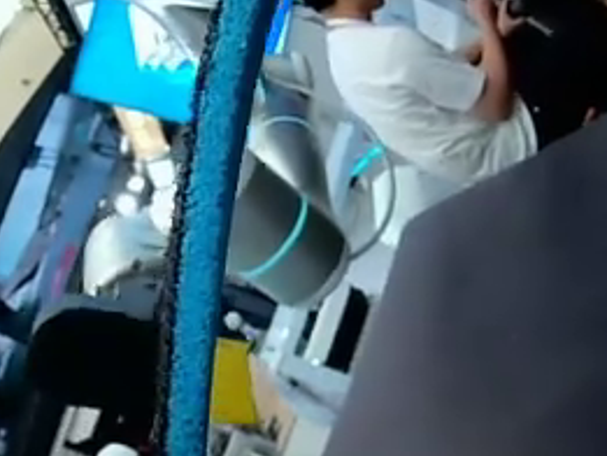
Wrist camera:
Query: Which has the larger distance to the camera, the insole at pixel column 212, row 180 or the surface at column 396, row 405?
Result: the surface at column 396, row 405
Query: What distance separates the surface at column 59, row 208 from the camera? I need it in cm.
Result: 571.0 cm
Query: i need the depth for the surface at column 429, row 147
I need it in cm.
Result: 110.4 cm
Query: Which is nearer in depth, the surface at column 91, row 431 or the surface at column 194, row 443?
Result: the surface at column 194, row 443
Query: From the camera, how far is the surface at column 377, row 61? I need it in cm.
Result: 103.1 cm
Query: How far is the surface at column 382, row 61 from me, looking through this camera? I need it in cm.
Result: 102.4 cm
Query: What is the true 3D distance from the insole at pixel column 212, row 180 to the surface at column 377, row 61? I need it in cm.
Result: 104.8 cm
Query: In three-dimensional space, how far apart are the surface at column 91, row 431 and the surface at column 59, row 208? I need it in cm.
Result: 287.8 cm
